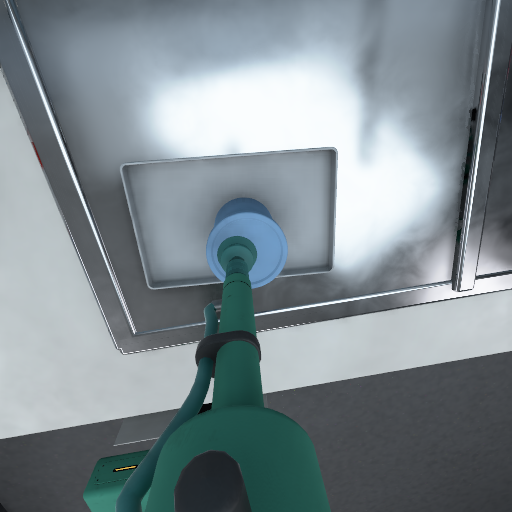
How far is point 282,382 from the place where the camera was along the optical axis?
1.545 ft

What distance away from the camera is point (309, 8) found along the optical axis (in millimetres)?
289

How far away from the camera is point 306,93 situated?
0.316m

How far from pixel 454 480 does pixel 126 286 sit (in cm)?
298.2

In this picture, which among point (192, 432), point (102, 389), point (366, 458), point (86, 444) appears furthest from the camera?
point (366, 458)

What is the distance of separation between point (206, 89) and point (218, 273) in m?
0.203

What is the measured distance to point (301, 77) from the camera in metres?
0.310

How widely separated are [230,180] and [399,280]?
0.933ft

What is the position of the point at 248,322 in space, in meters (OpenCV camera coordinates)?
(-0.003, 0.031, 0.130)

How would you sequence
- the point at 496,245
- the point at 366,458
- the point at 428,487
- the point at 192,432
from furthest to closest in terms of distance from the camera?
the point at 428,487 > the point at 366,458 > the point at 496,245 > the point at 192,432

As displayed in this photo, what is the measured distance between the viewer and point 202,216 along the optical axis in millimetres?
357

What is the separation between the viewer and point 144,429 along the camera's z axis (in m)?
1.564

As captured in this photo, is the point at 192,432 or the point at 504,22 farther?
the point at 504,22

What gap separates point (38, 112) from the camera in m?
0.301

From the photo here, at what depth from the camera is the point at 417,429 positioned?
1.911 meters

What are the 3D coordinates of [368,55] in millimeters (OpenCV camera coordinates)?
(124, -220, 308)

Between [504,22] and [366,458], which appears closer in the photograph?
[504,22]

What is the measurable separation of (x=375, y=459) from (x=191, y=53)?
2.547m

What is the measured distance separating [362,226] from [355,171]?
0.243ft

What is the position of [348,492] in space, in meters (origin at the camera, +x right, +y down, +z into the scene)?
(0.697, 1.782, 2.110)

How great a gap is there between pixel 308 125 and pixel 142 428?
181.4cm

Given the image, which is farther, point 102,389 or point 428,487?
point 428,487

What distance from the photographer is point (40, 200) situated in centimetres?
33.8
